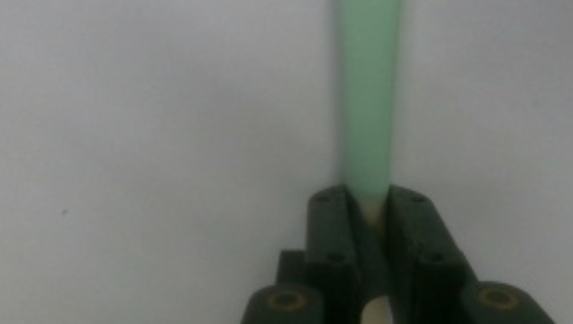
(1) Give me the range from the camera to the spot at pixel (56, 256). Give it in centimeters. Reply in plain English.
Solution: The estimated depth of the spot at pixel (56, 256) from the camera is 12.1 cm.
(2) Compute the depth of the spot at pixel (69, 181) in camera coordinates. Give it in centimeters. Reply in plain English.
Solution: From the look of it, the spot at pixel (69, 181) is 11.6 cm from the camera.
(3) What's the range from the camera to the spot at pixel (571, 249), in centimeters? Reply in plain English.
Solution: Looking through the camera, the spot at pixel (571, 249) is about 10.9 cm away.
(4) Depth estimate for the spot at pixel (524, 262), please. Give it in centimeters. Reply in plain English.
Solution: The spot at pixel (524, 262) sits 11.1 cm from the camera.
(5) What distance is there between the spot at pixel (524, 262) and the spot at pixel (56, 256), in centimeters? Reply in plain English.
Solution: The direct distance between the spot at pixel (524, 262) and the spot at pixel (56, 256) works out to 11.8 cm.
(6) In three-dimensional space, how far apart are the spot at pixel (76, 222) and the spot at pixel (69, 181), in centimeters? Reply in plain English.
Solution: As the crow flies, the spot at pixel (76, 222) to the spot at pixel (69, 181) is 1.0 cm.
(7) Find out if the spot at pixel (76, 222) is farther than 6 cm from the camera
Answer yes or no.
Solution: Yes.
